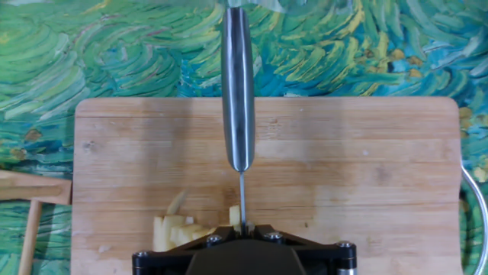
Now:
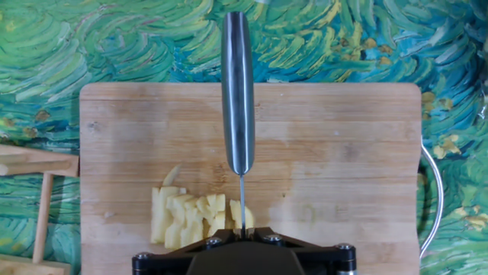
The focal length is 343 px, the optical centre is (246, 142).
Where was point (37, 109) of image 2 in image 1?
[28, 128]
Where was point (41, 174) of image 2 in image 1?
[28, 202]
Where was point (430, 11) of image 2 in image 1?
[462, 20]
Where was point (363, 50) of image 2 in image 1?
[390, 62]
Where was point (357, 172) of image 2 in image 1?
[391, 197]
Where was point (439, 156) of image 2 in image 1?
[481, 180]
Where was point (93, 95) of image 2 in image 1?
[90, 112]
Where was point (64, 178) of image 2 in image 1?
[54, 206]
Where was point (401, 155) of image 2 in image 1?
[439, 178]
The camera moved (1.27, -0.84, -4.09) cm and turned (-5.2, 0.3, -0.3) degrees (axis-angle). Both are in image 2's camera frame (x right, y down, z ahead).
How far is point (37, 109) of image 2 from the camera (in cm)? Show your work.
Same point in image 1: (28, 128)
Lens distortion: small
Without the rotation = (28, 128) rotated by (5.2, -0.3, 0.3) degrees = (24, 95)
Parallax in y = 95 - 109 = -14 px
Pixels from centre = 95 - 142 = -47 px
Depth = (focal length * move down - pixels from centre * move ahead) / parallax = (343 * (-0.84) - (-47) * (-4.09)) / (-14) = (-288.12 - 192.23) / (-14) = -480.35 / (-14) = 34.3 cm
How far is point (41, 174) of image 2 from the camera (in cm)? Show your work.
Same point in image 1: (28, 202)
Lens distortion: small
Without the rotation = (28, 202) rotated by (5.2, -0.3, 0.3) degrees = (28, 169)
Parallax in x = 28 - 41 = -13 px
Pixels from centre = 28 - 246 = -218 px
Depth = (focal length * move right - pixels from centre * move ahead) / parallax = (343 * 1.27 - (-218) * (-4.09)) / (-13) = (435.61 - 891.62) / (-13) = -456.01 / (-13) = 35.1 cm
